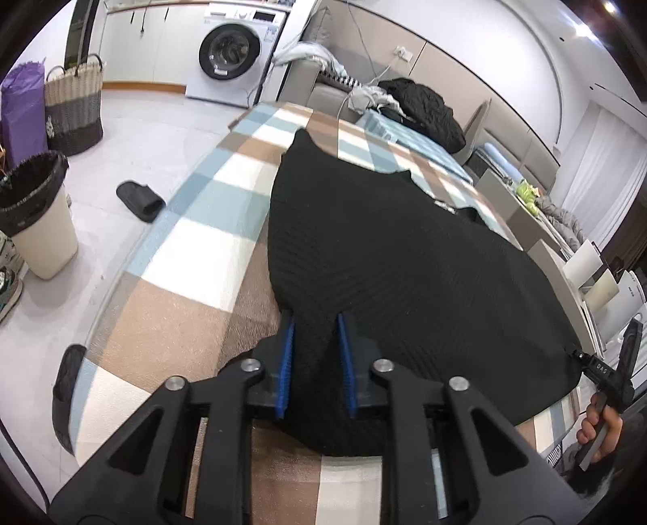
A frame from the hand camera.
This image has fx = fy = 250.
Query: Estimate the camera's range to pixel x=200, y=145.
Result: 1.33 metres
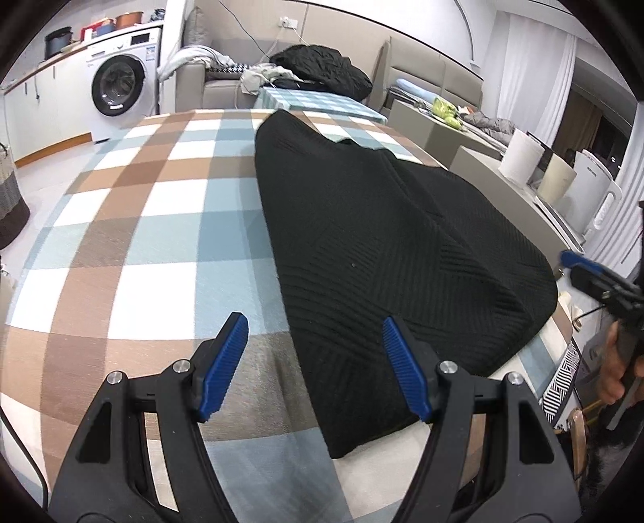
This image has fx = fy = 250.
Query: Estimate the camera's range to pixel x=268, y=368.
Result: 0.15 metres
